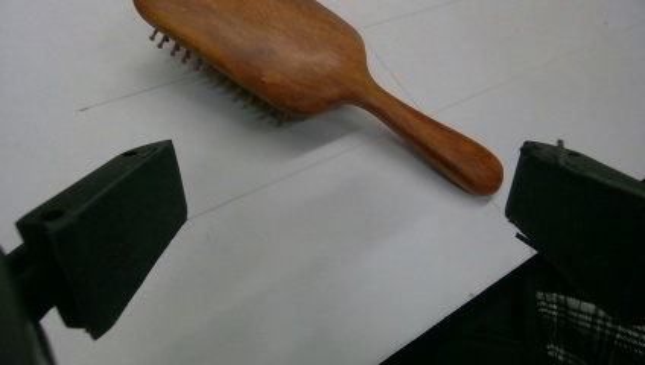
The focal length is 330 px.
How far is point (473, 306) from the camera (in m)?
0.178
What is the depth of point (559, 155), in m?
0.077
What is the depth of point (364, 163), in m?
0.204
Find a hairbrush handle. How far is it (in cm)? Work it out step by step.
Location: (460, 157)
Endpoints: (359, 92), (500, 185)
Apparent size = √((500 − 359)² + (185 − 92)²) = 169 px
Physical size ≈ 10.1 cm
Depth = focal length × physical size ÷ apparent size = 330 × 10.1 ÷ 169 = 19.7 cm
